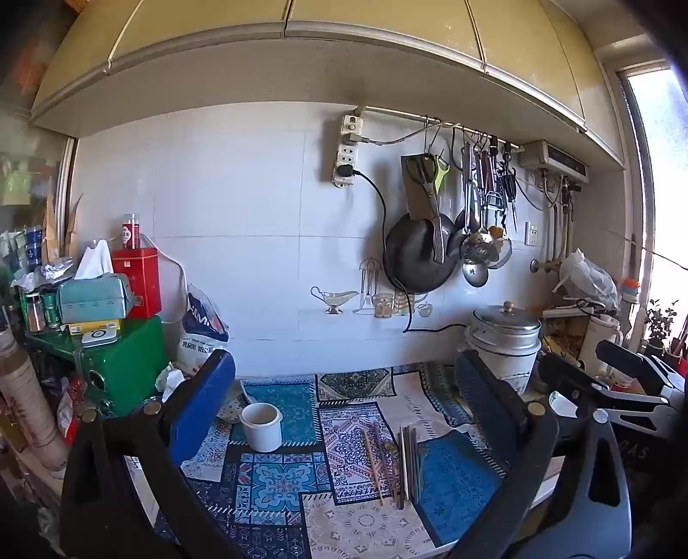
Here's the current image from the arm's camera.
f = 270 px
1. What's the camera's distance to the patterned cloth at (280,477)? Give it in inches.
16.5 in
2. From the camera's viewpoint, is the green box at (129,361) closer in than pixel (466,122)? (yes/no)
Yes
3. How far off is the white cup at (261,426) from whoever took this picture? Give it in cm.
47.0 cm
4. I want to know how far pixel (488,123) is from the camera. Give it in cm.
60.5 cm
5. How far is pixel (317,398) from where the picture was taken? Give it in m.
0.725 m
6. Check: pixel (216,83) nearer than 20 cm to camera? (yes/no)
No
